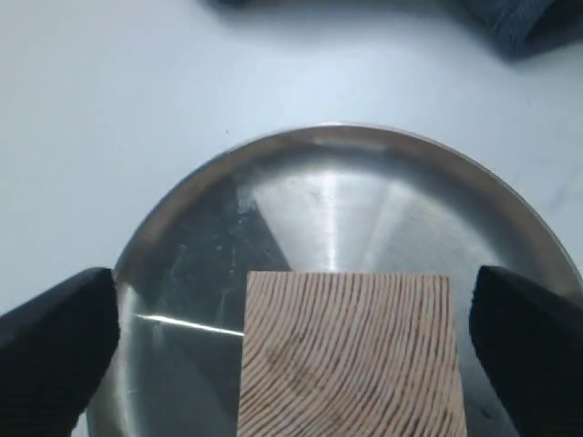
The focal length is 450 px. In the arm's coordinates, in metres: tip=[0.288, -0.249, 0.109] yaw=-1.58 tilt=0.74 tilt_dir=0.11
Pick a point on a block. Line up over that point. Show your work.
Block: at (351, 356)
Where the gripper would land: (309, 333)
Offset right in the picture ≈ 0.015 m
Offset up in the picture ≈ -0.008 m
Picture right, in the arm's axes = (cos(yaw), sin(yaw)) = (cos(-1.58), sin(-1.58)) = (-0.009, -1.000)
Picture up, in the arm's axes = (-sin(yaw), cos(yaw)) = (1.000, -0.009)
Move = offset right × picture right + offset up × picture up = 0.015 × (-0.009, -1.000) + (-0.008) × (1.000, -0.009) = (-0.008, -0.015) m
Target = tip + move = (0.288, -0.249) + (-0.008, -0.015) = (0.280, -0.264) m
Distance to move = √((-0.008)² + (-0.015)²) = 0.017 m
Lined up before the move (within 0.02 m)? 0.017 < 0.02, so yes
